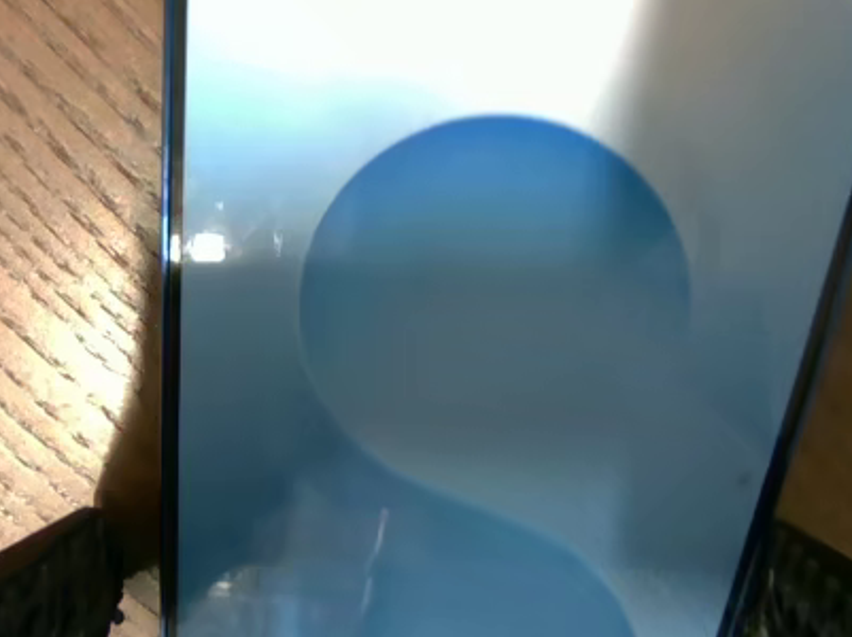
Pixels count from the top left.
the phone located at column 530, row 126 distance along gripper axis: 0.01m.
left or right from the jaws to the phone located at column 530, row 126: Right.
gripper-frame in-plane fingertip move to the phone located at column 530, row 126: Right: 0.01m, up: 0.06m.
